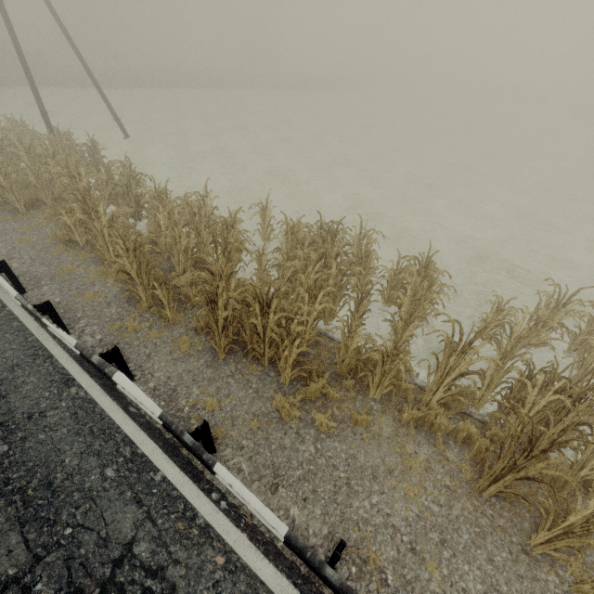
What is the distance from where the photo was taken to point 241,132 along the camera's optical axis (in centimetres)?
2309

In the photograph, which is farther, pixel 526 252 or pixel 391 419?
pixel 526 252

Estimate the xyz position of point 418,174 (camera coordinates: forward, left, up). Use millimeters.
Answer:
(17641, -7194, 7249)

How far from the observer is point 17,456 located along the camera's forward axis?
13.1 ft

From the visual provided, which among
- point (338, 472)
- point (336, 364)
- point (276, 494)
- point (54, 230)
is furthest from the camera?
point (54, 230)

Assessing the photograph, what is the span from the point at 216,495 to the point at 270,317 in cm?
251

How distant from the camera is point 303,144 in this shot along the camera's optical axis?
21484 mm

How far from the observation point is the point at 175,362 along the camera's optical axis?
5.57 m

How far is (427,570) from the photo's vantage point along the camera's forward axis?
3516 mm

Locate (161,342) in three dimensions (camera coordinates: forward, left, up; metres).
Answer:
(5.93, 2.69, -0.90)

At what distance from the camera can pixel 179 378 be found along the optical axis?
17.4ft

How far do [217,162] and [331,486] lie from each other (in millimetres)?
17175

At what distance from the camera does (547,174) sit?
63.4 ft

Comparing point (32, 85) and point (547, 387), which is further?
point (32, 85)

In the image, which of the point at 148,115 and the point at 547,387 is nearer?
the point at 547,387

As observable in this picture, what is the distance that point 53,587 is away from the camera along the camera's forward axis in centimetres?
307

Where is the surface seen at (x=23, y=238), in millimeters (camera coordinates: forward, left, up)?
(8297, 7636, 1646)

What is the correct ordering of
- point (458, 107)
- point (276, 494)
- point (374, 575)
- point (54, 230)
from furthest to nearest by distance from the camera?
point (458, 107) > point (54, 230) > point (276, 494) > point (374, 575)

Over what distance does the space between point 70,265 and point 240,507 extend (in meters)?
6.97

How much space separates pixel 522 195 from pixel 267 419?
18.3 meters

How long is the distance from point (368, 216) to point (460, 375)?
9.13m
